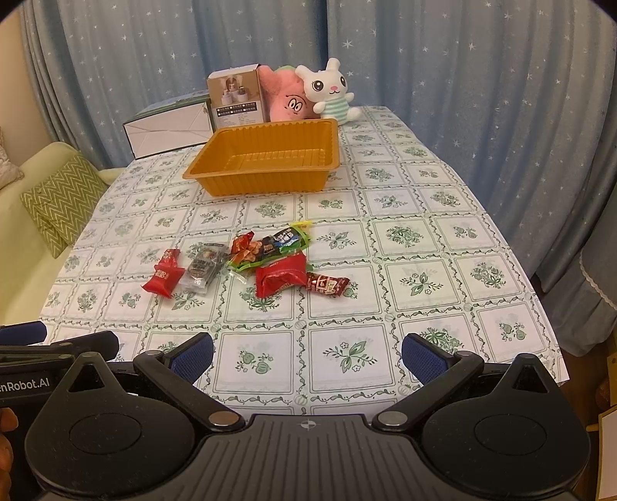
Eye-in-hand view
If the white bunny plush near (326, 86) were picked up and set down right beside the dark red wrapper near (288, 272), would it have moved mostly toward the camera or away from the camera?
toward the camera
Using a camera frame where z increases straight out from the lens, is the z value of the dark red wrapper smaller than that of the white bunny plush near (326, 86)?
yes
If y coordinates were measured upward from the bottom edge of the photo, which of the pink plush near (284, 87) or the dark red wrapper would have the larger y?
the pink plush
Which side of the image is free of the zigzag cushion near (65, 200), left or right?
right
